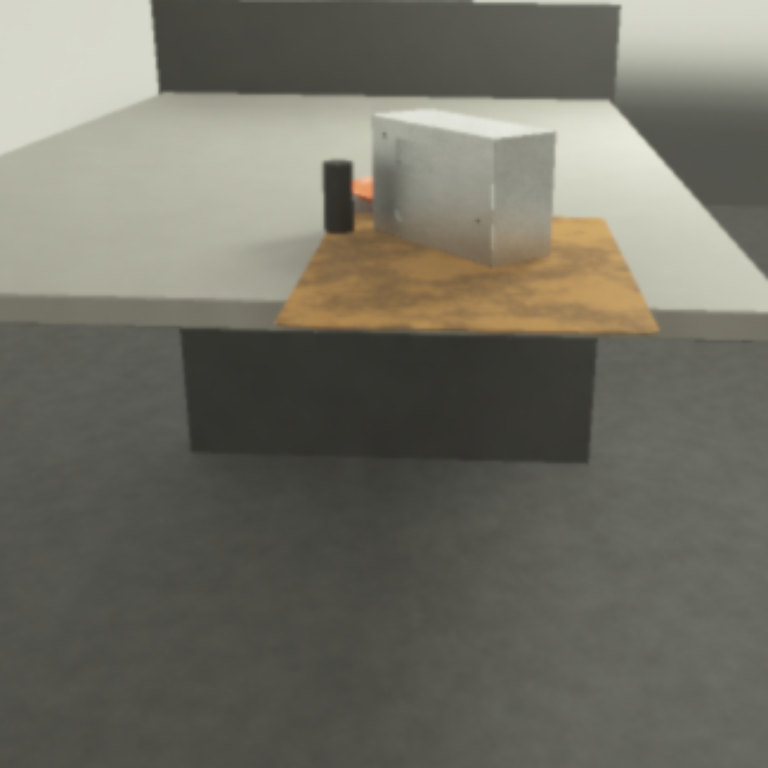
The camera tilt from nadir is 68°.
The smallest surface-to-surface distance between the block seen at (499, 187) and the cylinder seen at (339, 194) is 2 centimetres.
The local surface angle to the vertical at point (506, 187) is 0°.
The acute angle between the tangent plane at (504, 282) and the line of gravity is 90°.
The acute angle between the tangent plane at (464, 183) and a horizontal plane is 90°.
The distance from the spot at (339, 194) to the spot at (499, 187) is 21 centimetres.
